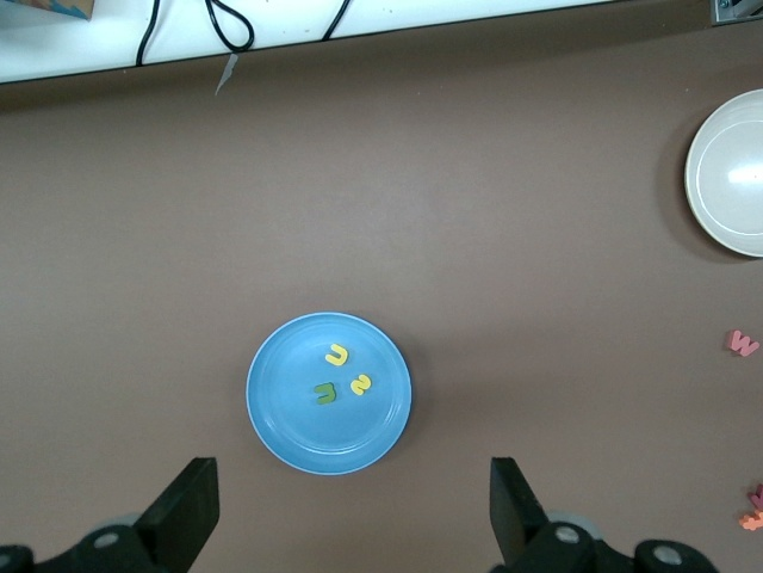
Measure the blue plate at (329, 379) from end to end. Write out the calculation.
True size ≈ 19.7 cm
Edge pixels: (247, 393), (410, 393)
Size in pixels = 410 - 247 = 163 px
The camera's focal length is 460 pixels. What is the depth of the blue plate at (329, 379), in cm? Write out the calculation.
Distance = focal length × true size / size in pixels = 460 × 19.7 / 163 = 55.6 cm
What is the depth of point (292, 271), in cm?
57.2
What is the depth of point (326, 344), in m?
0.567
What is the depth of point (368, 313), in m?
0.573
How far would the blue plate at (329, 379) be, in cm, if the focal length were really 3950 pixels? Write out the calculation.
Distance = focal length × true size / size in pixels = 3950 × 19.7 / 163 = 477.4 cm
